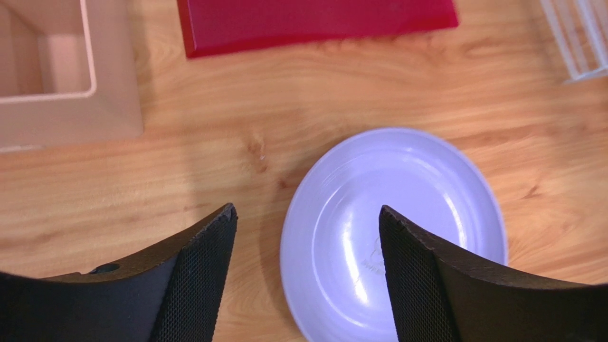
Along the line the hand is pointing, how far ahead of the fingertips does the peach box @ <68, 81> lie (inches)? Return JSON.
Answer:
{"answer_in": 4.4}
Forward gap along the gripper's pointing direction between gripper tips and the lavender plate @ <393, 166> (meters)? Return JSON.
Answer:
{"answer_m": 0.091}
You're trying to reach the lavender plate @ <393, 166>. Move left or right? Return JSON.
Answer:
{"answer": "right"}
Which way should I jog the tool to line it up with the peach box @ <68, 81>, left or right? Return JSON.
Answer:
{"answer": "left"}
